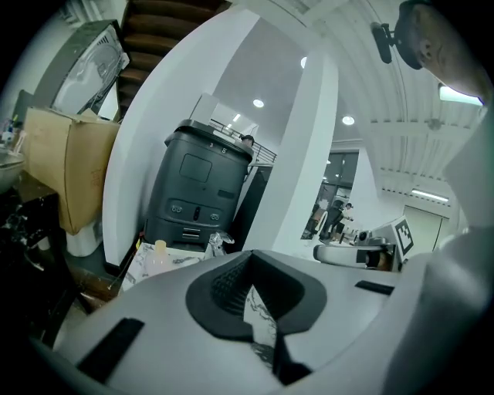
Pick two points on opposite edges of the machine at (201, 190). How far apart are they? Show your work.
Physical span ~ 52.4 cm
Edges: (156, 177), (238, 201)
Span in pixels = sqrt((238 - 156)**2 + (201 - 177)**2) = 85 px
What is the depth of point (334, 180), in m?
4.939
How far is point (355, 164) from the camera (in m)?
4.041
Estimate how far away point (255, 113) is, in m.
5.078
